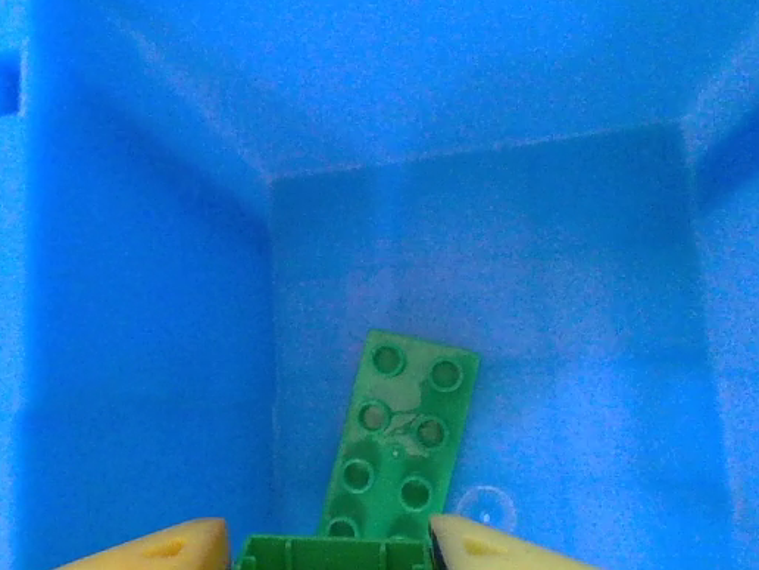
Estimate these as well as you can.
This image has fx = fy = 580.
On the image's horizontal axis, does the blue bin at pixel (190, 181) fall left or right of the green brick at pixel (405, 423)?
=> Left
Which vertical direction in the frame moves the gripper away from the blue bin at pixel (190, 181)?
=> Down
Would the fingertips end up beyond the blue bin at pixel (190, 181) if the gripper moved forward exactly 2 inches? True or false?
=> False
